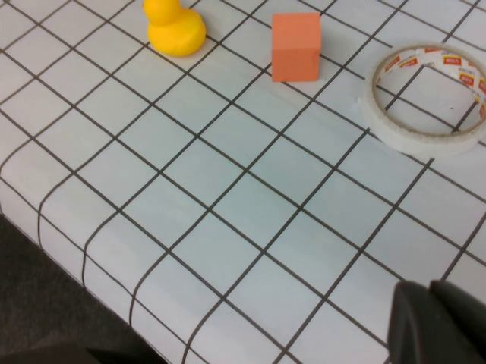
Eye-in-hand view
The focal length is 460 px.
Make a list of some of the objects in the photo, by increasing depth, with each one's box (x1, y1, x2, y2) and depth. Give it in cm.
1. orange cube: [272, 13, 321, 82], 33.4 cm
2. white tape roll: [360, 42, 486, 158], 35.0 cm
3. yellow rubber duck: [144, 0, 206, 56], 36.6 cm

